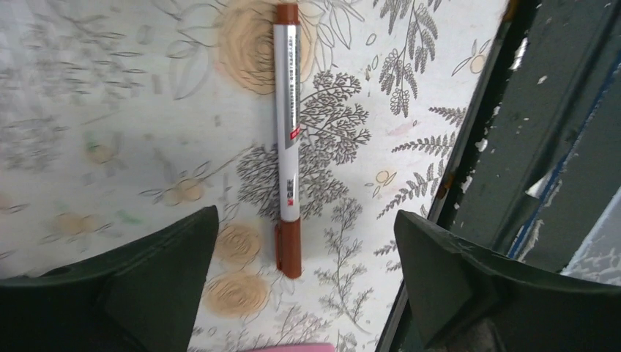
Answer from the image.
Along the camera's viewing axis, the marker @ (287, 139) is 15.1 cm out.
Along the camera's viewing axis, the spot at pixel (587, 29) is 15.5 cm out.
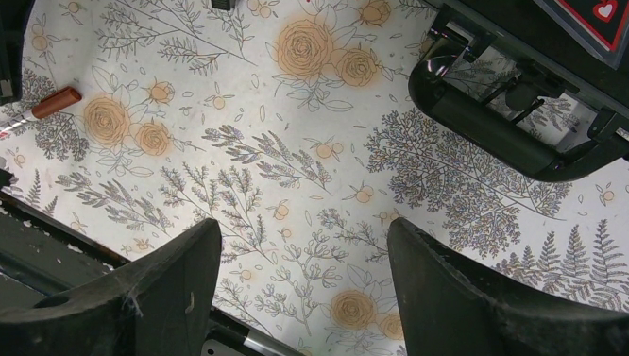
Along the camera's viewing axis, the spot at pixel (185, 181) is 33.7 cm out.
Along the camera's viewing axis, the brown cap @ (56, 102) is 31.9 cm out.
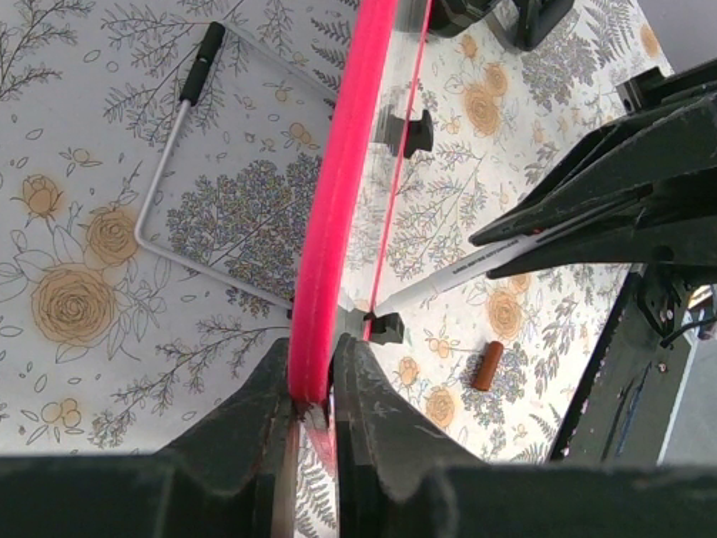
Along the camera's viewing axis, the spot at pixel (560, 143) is 59.1 cm out.
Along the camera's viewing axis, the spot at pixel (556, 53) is 61.6 cm out.
